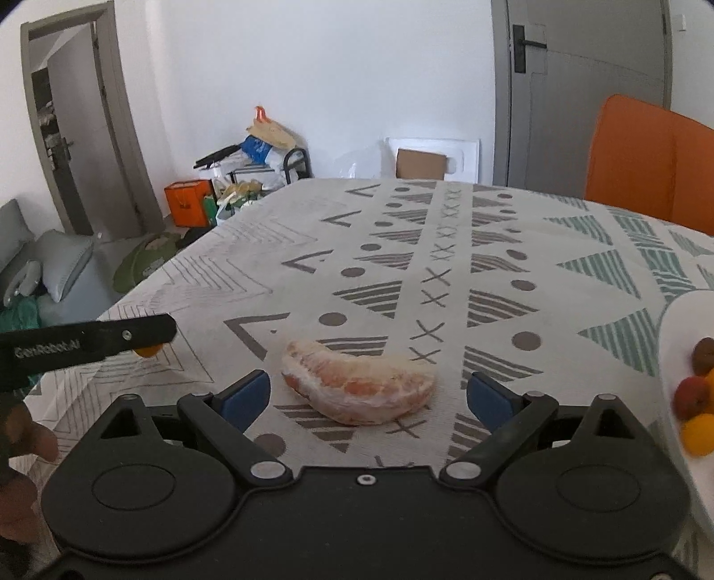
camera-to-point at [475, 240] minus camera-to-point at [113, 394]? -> about 10.4 cm
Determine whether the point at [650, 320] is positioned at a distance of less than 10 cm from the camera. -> nope
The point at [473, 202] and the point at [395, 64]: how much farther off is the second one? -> about 95.0 cm
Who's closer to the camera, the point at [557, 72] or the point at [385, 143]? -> the point at [557, 72]
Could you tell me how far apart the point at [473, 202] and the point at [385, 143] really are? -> about 134.7 cm
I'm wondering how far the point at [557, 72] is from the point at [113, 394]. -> about 170.2 cm
